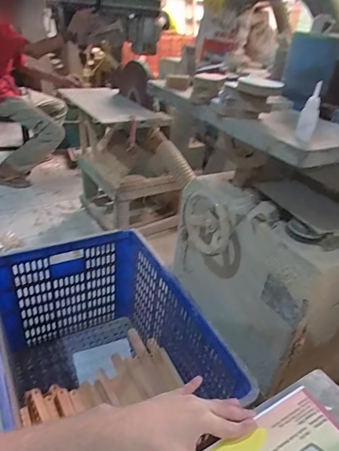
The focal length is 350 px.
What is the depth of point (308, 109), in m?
0.510
